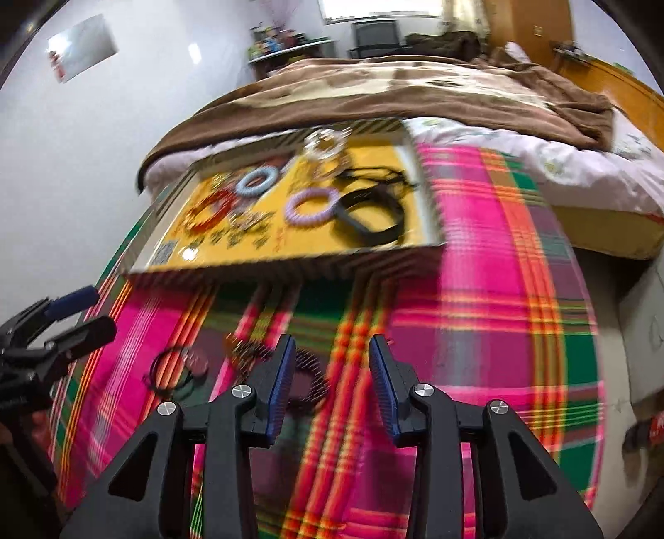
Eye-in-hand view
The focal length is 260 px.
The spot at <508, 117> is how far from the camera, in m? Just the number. 0.452
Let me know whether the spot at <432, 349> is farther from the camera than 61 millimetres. Yes.
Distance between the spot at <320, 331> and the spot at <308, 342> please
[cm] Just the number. 1.1
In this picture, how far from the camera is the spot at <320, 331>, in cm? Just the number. 16.5
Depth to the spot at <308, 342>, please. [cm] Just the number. 16.2
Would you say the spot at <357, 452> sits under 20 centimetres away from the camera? Yes.
